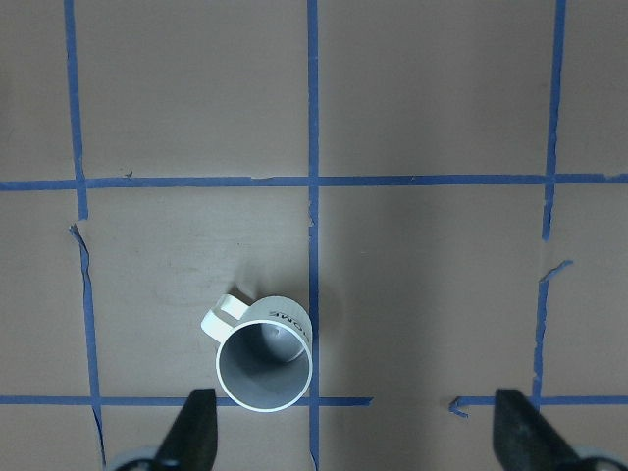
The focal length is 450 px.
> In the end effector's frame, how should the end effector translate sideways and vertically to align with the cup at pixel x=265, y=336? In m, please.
Shift 0.067 m left and 0.082 m down.
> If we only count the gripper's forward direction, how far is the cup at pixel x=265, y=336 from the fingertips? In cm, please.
Around 31.7 cm to go.
